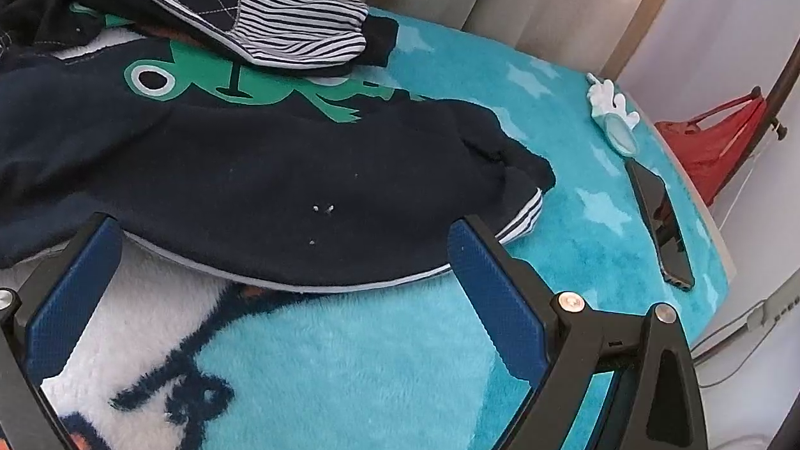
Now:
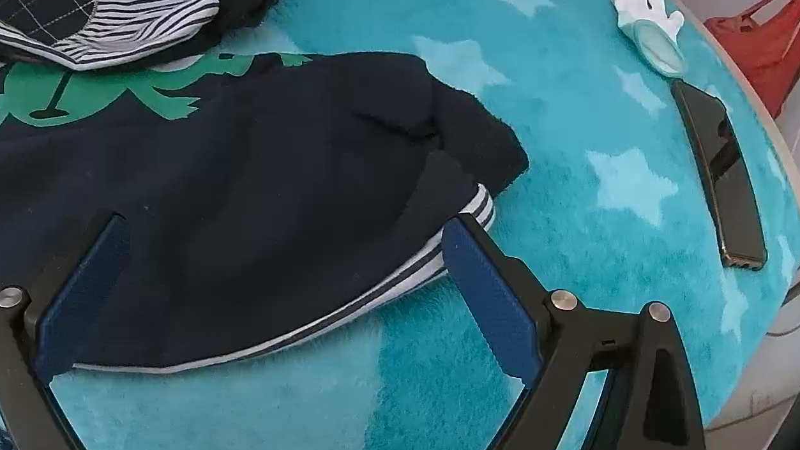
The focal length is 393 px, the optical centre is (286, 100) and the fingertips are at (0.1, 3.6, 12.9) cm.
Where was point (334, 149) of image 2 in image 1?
[455, 162]
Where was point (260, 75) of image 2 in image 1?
[398, 103]
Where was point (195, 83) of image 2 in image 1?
[349, 99]
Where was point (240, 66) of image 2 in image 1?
[385, 93]
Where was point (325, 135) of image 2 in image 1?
[452, 147]
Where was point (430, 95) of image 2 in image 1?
[500, 134]
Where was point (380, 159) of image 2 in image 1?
[479, 169]
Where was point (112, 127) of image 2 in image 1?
[294, 117]
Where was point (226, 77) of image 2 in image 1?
[379, 100]
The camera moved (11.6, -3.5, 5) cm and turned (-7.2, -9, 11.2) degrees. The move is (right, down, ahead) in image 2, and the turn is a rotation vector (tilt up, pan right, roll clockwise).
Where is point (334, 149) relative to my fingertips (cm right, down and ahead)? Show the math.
In image 1: (455, 162)
Lens distortion: too large to triangulate
Estimated depth ≈ 14.4 cm
Right of the camera = (x - centre x) × depth / focal length = (334 - 286) × 14.4 / 393 = 1.8 cm
Down from the camera = (y - centre y) × depth / focal length = (149 - 100) × 14.4 / 393 = 1.8 cm
Offset = (right, down, depth) - fingertips = (1.8, 1.8, 14.4) - (0.1, 3.6, 12.9) = (1.7, -1.8, 1.5) cm
Is that point where the fingertips would close? no
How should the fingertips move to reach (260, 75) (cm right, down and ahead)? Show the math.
In image 1: (398, 103)
Lens distortion: small
Without the rotation = (398, 103) rotated by (7.2, 9, -11.2) degrees = (463, 22)
Disparity in x = 463 - 260 = 203 px
Pixels from centre = 463 - 286 = 177 px
Depth = (focal length × move right - pixels from centre × move ahead) / disparity = (393 × 11.6 - 177 × 5) / 203 = (4558.8 - 885) / 203 = 3673.8 / 203 = 18.1 cm
Right of the camera = (x - centre x) × depth / focal length = (260 - 286) × 18.1 / 393 = -1.2 cm
Down from the camera = (y - centre y) × depth / focal length = (75 - 100) × 18.1 / 393 = -1.2 cm
Offset = (right, down, depth) - fingertips = (-1.2, -1.2, 18.1) - (0.1, 3.6, 12.9) = (-1.3, -4.8, 5.2) cm
Is that point where the fingertips would close? no
